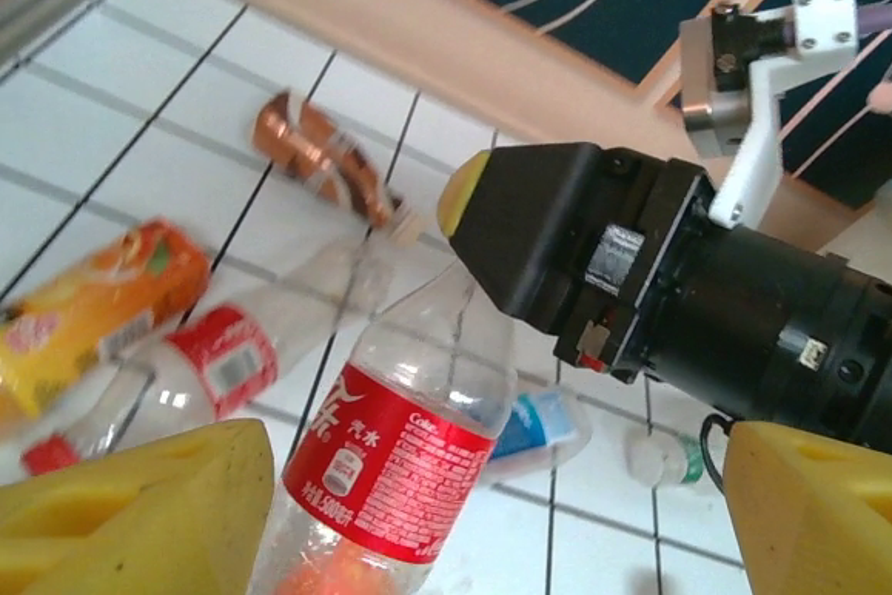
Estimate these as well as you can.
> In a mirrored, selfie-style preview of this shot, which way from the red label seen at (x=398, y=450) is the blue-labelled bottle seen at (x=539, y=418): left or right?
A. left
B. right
A. left
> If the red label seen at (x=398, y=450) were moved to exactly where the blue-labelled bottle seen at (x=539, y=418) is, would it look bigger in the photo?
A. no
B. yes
A. no
